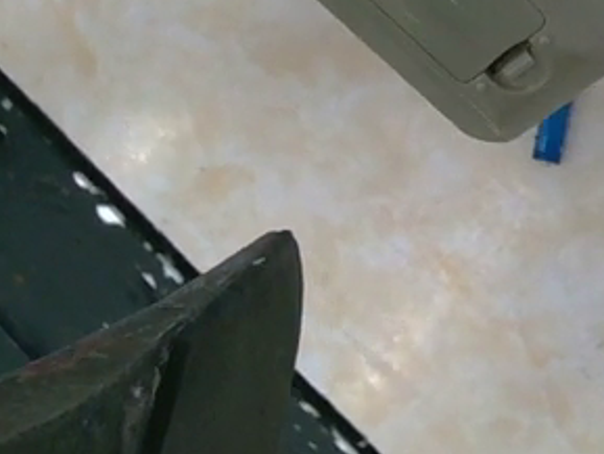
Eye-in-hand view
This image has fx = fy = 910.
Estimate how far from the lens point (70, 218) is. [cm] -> 38.2 centimetres.
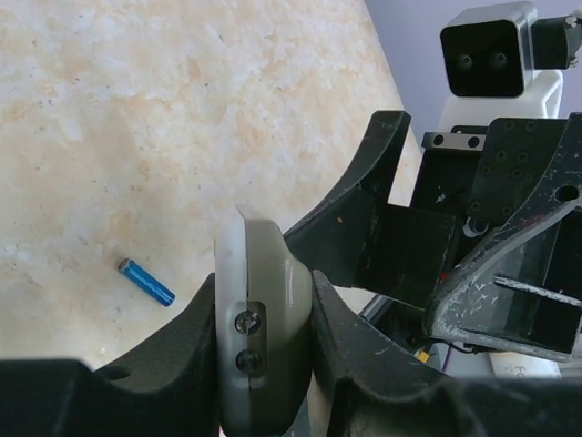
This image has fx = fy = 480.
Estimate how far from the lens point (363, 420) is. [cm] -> 6.5 centimetres.
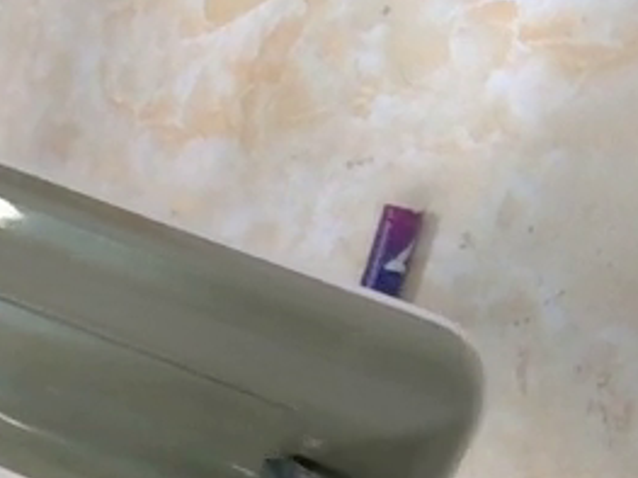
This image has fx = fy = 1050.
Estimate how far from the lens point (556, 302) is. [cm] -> 26.8 centimetres.
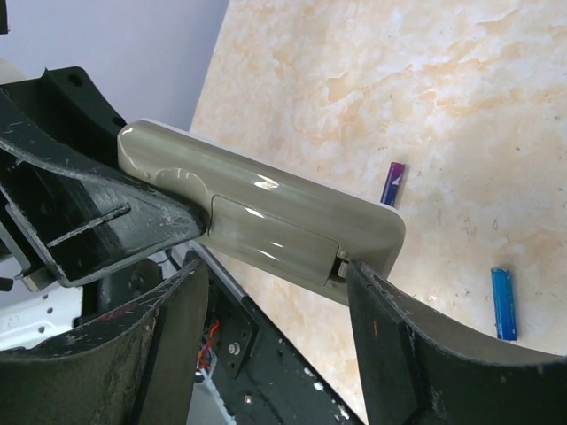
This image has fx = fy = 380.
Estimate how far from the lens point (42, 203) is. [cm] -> 18.0 centimetres.
